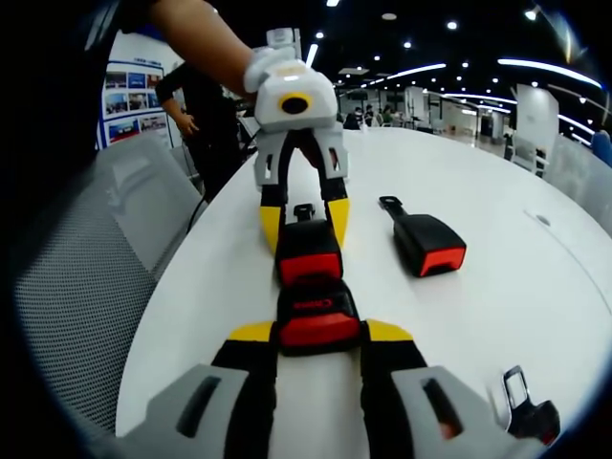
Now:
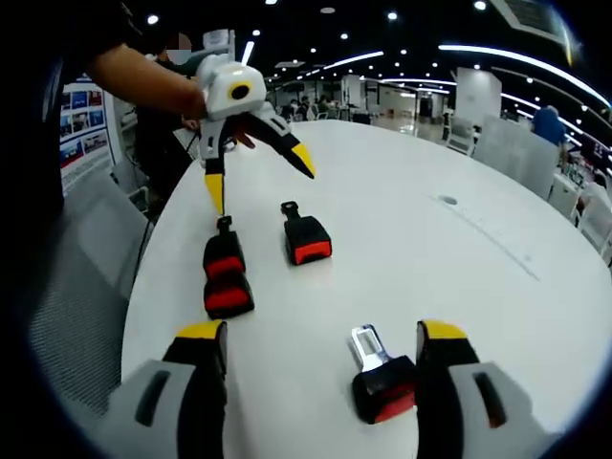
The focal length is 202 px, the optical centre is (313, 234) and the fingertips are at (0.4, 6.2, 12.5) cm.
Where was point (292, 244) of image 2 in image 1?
[419, 246]
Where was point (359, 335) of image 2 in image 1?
[506, 378]
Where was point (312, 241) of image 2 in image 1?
[444, 246]
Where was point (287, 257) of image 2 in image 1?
[402, 264]
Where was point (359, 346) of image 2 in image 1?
[505, 392]
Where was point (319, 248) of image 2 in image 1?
[452, 256]
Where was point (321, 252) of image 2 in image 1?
[450, 263]
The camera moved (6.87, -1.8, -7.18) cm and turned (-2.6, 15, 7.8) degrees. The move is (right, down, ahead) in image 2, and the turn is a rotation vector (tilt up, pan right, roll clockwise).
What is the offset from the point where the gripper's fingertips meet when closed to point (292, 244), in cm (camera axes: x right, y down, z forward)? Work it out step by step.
Match in image 1: (419, 246)
Lens distortion: too large to triangulate
Depth ~ 23.2 cm
Right of the camera = (x - centre x) * depth / focal length = (292 - 313) * 23.2 / 202 = -2.4 cm
Down from the camera = (y - centre y) * depth / focal length = (244 - 234) * 23.2 / 202 = 1.1 cm
From the fingertips = (right, down, depth) - fingertips = (-2.4, 1.1, 23.2) - (0.4, 6.2, 12.5) = (-2.8, -5.1, 10.7) cm
Would the fingertips close on that exact spot? no
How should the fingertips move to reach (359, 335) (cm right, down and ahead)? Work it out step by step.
Match in image 1: (506, 378)
Lens distortion: too large to triangulate
Depth ~ 16.0 cm
Right of the camera ~ 4.0 cm
Down from the camera ~ 9.0 cm
From the fingertips = (right, down, depth) - fingertips = (4.0, 9.0, 16.0) - (0.4, 6.2, 12.5) = (3.6, 2.8, 3.5) cm
Would the fingertips close on that exact spot? no
